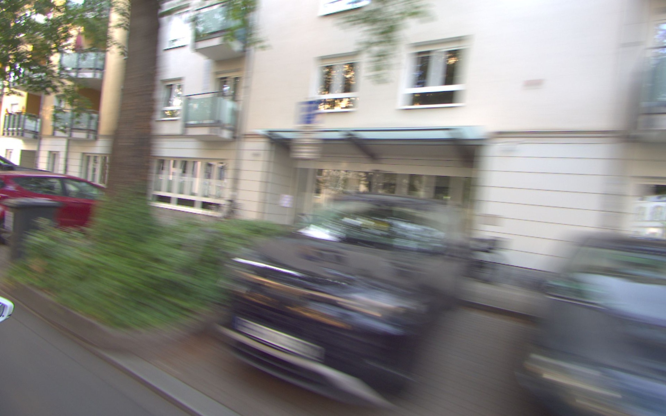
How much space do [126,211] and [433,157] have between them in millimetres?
7933

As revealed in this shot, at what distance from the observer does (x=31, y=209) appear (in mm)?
5697

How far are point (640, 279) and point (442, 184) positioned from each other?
8.41m

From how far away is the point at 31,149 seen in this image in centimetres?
2067

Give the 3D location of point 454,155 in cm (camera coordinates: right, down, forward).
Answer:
(325, -160, 926)

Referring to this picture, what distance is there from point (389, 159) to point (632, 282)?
23.0 feet

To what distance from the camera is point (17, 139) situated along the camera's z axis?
21.2m

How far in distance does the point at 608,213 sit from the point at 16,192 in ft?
39.1

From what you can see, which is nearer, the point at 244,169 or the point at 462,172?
the point at 462,172

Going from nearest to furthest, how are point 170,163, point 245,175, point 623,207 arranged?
point 623,207 < point 245,175 < point 170,163

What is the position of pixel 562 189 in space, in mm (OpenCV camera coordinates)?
(4655, -544, 6976)

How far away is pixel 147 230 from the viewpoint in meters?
4.33

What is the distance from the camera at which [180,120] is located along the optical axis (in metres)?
13.5

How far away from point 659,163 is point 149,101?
8533mm

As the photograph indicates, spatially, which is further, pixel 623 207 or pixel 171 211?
pixel 171 211

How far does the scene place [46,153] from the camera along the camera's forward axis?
19416 millimetres

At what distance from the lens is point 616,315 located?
97.4 inches

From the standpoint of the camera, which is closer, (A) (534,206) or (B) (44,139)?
(A) (534,206)

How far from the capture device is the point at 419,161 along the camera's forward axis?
991 cm

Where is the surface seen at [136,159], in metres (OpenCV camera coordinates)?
(-2.51, -0.70, 4.33)

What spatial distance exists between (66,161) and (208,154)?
11169 mm

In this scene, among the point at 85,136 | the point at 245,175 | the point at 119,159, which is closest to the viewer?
the point at 119,159

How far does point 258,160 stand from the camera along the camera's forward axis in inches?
442
